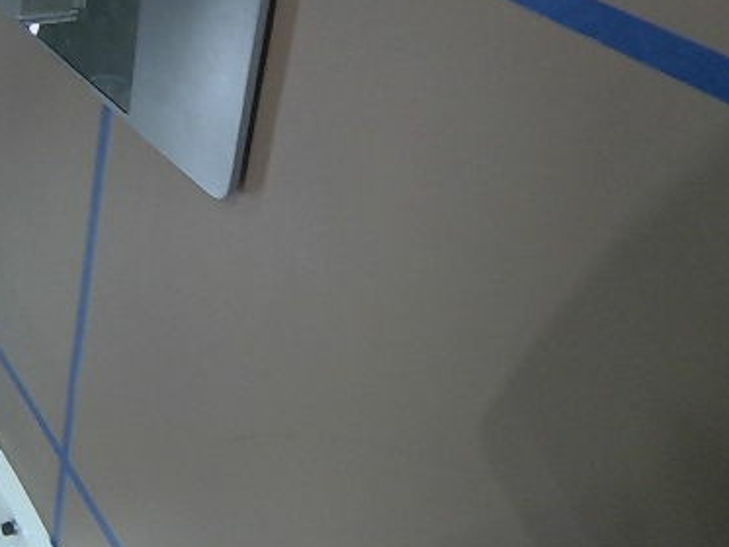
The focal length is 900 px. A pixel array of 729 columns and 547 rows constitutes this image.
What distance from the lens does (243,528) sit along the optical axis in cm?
41.8

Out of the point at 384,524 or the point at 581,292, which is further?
the point at 384,524

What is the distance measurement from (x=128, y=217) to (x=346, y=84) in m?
0.21

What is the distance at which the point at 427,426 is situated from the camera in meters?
0.30

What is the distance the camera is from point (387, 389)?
0.32 m

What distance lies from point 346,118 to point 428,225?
0.05 m

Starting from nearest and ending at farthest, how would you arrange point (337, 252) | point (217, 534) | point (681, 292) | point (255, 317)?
point (681, 292) < point (337, 252) < point (255, 317) < point (217, 534)

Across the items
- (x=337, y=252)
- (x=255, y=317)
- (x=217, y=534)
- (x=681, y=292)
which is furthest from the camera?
(x=217, y=534)

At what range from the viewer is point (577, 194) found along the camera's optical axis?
9.28 inches

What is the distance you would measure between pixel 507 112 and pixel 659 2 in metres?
0.05

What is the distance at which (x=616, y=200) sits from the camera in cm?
22.7

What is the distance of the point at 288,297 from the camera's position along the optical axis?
354mm

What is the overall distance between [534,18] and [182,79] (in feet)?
0.55

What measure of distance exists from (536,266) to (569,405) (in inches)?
1.50

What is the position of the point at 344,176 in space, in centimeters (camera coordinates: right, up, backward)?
(-0.7, 3.3, -30.7)

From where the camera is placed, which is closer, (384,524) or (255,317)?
(384,524)

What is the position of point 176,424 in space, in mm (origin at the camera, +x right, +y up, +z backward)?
(-96, -77, -459)

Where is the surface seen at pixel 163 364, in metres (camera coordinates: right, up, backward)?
(-0.103, -0.047, -0.461)

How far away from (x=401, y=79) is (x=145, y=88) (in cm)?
15.2

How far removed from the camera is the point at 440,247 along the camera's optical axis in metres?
0.28

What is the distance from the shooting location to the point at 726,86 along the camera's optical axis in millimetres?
199

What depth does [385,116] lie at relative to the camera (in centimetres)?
28.4

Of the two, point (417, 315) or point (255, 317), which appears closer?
point (417, 315)
